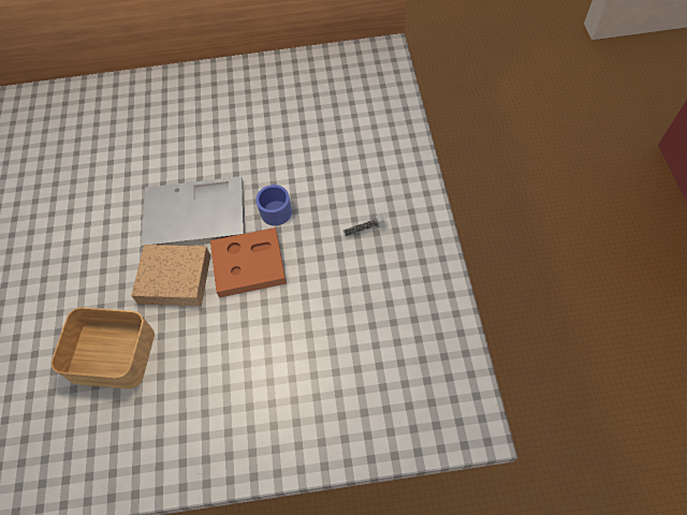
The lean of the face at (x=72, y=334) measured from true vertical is 0°.
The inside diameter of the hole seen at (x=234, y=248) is 2.1 centimetres.
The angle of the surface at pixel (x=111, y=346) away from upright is 90°.
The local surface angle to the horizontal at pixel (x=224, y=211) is 0°.
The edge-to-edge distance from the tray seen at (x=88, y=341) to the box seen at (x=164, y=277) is 3.1 centimetres.
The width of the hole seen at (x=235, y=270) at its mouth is 1.5 centimetres.
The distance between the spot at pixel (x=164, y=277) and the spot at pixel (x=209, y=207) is 14.1 centimetres.
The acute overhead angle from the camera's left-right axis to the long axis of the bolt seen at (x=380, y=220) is 20°.
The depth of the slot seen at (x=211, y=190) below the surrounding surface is 0.6 centimetres.
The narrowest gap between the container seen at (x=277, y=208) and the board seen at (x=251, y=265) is 1.4 centimetres.
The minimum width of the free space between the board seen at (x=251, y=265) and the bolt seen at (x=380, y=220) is 10.2 centimetres.
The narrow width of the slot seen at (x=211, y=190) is 2.9 centimetres.
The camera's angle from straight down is 29°.
